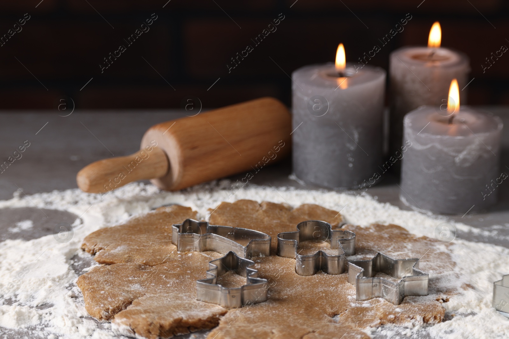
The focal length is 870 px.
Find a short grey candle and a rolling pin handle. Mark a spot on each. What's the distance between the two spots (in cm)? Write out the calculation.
Short grey candle: pixel (337, 123), depth ≈ 69.2 cm
Rolling pin handle: pixel (122, 171), depth ≈ 67.1 cm
Difference in the image plane ≈ 17.1 cm
Depth difference = 69.2 - 67.1 = 2.1 cm
Total distance = √(difference in the image plane² + depth difference²) = √(17.1² + 2.1²) = 17.2 cm
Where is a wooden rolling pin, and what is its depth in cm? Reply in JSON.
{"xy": [198, 148], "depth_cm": 69.7}
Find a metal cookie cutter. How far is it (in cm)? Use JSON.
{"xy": [219, 239], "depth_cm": 60.7}
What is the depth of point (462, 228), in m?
0.65
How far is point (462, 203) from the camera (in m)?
0.66
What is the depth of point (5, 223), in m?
0.66
